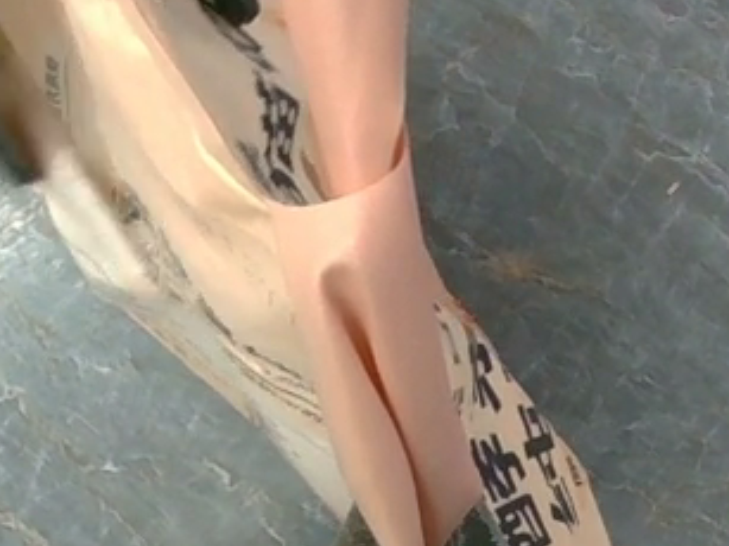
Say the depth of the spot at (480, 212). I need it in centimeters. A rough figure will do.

42 cm

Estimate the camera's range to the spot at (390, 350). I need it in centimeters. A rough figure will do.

10 cm

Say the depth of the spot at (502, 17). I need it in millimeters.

430 mm

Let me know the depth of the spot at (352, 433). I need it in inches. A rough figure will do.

4 in

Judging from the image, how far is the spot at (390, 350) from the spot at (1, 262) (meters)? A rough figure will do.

0.35 m

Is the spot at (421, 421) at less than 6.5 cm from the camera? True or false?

false

